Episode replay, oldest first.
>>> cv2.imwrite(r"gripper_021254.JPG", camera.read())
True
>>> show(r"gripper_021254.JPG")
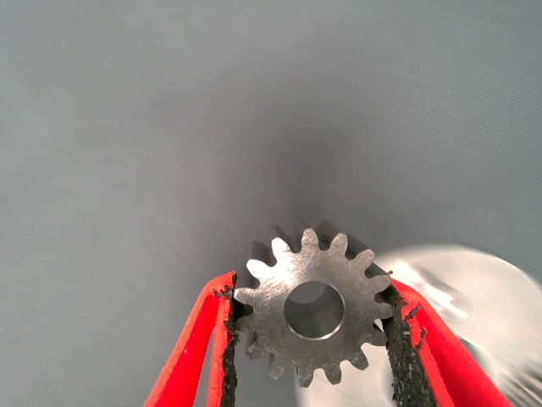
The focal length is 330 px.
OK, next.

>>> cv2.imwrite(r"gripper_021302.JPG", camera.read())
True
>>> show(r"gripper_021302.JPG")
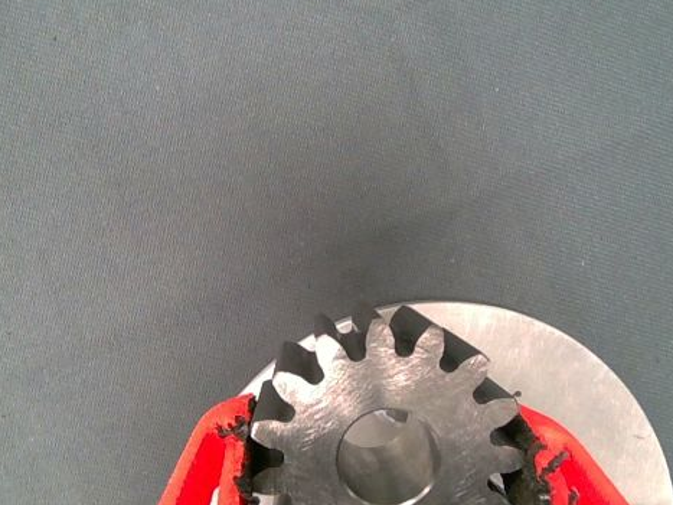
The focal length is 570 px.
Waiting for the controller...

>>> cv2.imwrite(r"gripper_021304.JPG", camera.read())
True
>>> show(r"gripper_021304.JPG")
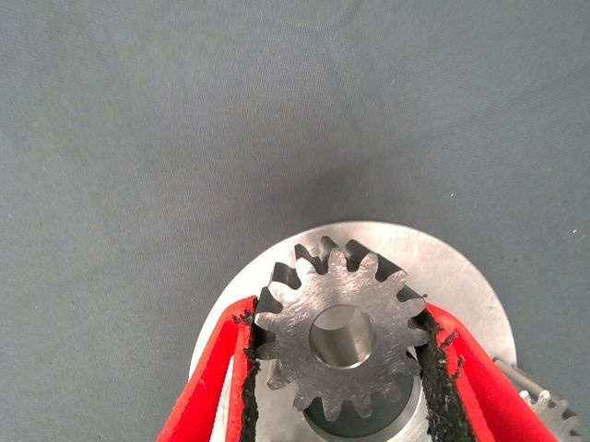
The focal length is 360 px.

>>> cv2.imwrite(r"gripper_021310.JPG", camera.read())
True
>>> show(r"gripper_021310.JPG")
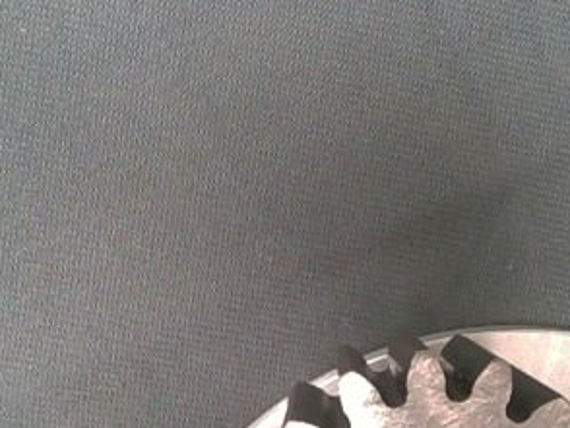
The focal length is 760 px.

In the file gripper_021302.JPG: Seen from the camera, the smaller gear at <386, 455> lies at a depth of 9 centimeters.
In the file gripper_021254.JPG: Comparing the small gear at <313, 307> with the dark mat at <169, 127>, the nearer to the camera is the small gear.
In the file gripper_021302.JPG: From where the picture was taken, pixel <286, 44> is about 15 centimeters away.
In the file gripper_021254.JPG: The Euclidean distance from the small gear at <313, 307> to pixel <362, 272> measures 2 centimeters.
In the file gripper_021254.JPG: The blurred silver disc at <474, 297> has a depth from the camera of 17 centimeters.
